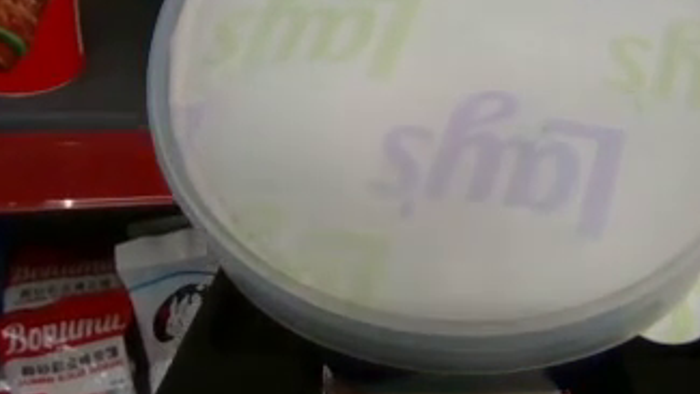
Which would the camera see as farther away: point (x=54, y=227) or point (x=95, y=24)? Answer in JSON.
Answer:
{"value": "point (x=54, y=227)"}
Say whether point (x=70, y=151) is located less than 0.7 m from the camera that shot this. Answer in JSON.
Answer:
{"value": true}
Depth check: which is nearer the camera, point (x=145, y=364) or point (x=134, y=117)? Answer in JSON.
Answer:
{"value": "point (x=134, y=117)"}
